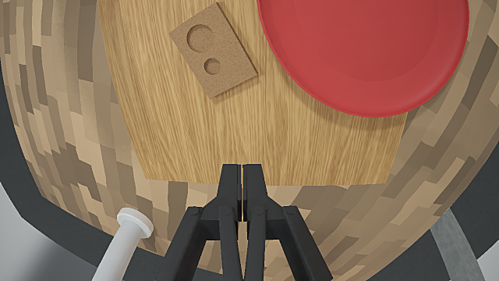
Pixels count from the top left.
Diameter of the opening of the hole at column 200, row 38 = 3.3 cm
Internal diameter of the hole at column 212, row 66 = 2.0 cm
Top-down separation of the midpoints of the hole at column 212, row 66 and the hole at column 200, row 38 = 3.5 cm
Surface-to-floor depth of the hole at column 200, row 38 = 0.4 cm
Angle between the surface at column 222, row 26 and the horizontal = 0 deg
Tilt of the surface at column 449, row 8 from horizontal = 19 deg
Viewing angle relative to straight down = 33 deg
